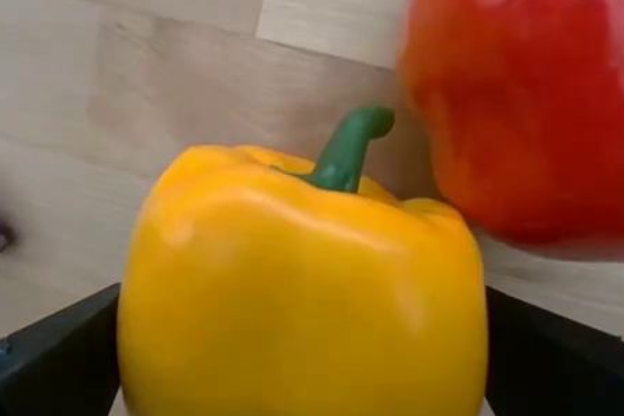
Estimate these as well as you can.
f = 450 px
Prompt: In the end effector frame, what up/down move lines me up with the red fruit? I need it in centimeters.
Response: up: 5.0

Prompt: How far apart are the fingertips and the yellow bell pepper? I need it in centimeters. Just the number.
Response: 3.8

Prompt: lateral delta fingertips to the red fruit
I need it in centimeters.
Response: right: 3.6

